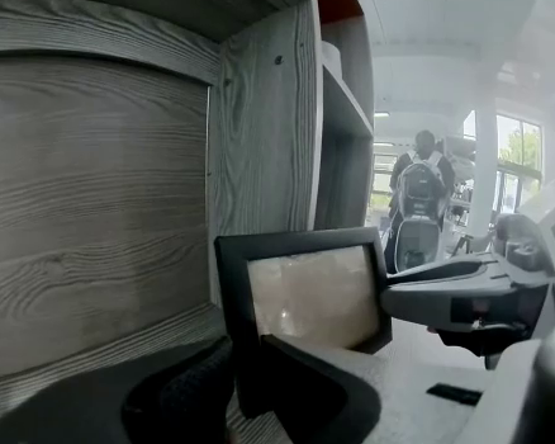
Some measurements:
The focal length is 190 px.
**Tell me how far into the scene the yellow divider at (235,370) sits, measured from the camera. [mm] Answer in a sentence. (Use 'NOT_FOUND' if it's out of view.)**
NOT_FOUND

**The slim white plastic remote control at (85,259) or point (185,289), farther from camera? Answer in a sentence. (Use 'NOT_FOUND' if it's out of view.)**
NOT_FOUND

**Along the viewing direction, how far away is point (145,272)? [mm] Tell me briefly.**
Around 166 mm.

